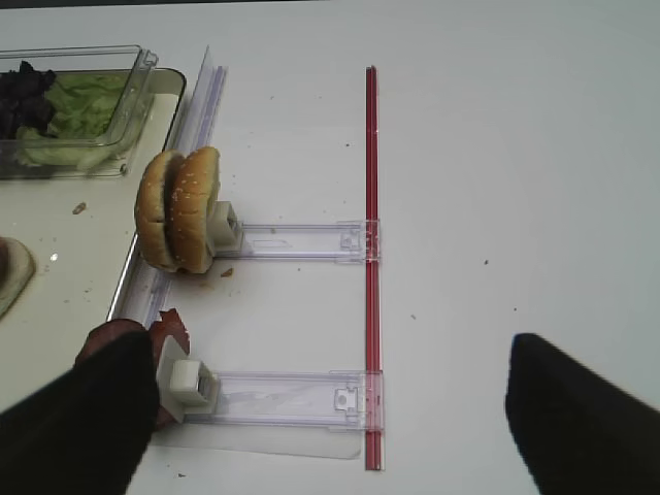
To touch the red strip located at (374, 456), the robot must shift its gripper 0.026 m right, 0.161 m down and 0.132 m forward.
